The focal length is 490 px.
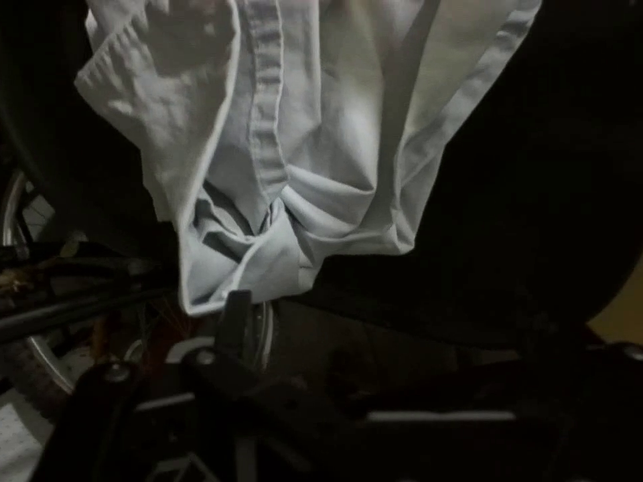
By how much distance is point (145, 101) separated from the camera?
226 millimetres

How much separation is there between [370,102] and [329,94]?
0.065 feet

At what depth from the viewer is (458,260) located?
289 millimetres

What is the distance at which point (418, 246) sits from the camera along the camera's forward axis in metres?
0.29

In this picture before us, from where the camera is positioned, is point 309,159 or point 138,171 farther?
point 138,171

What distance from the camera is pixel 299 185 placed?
241 millimetres

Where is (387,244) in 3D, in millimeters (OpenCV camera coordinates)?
(35, 2, 261)

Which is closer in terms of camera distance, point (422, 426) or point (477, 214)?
point (422, 426)

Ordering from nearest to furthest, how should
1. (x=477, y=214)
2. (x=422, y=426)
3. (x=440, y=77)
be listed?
1. (x=422, y=426)
2. (x=440, y=77)
3. (x=477, y=214)

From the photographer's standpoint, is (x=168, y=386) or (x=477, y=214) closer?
(x=168, y=386)

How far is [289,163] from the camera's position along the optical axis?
0.24 meters

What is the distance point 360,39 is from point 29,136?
0.777 feet

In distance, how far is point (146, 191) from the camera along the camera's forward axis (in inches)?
12.66

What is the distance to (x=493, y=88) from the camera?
0.26 meters

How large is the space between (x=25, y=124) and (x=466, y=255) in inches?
11.73

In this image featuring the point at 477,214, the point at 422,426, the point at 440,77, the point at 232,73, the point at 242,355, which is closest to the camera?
the point at 422,426

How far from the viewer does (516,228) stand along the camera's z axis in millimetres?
277

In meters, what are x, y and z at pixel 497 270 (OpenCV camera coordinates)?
(0.100, 0.017, 0.287)

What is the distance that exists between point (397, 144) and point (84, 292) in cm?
21.3

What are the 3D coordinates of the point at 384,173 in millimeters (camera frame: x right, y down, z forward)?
(31, -33, 247)

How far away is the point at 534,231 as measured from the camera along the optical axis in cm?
27.5

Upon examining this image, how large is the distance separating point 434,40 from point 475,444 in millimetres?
178

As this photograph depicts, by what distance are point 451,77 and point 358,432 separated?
18.3cm
